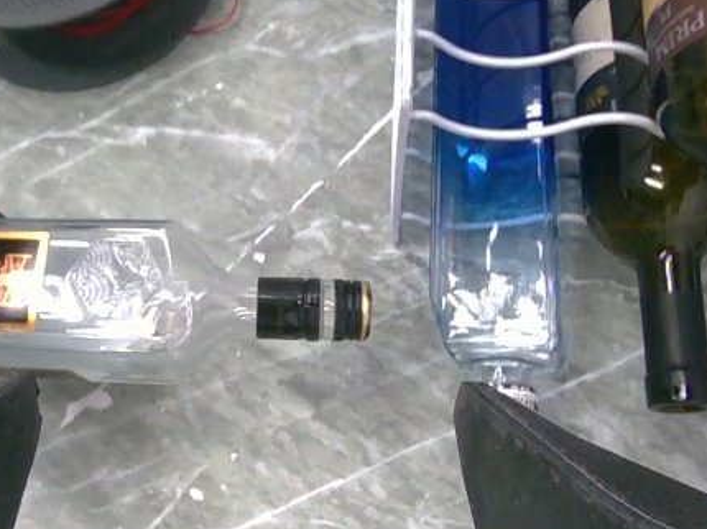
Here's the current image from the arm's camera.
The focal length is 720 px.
### Gripper needs to go left or right to reach the wine bottle located at x=96, y=299?
left

### what depth is the wine bottle located at x=96, y=299 at
In centimetres, please.
30.3

